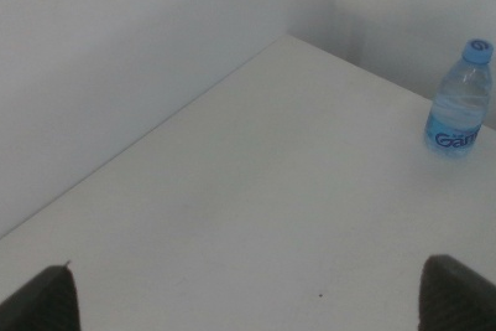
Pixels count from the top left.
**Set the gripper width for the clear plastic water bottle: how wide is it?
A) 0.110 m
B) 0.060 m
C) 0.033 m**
B) 0.060 m

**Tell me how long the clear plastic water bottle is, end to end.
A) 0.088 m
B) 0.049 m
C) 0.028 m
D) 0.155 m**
D) 0.155 m

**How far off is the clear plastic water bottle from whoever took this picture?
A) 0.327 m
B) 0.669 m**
B) 0.669 m

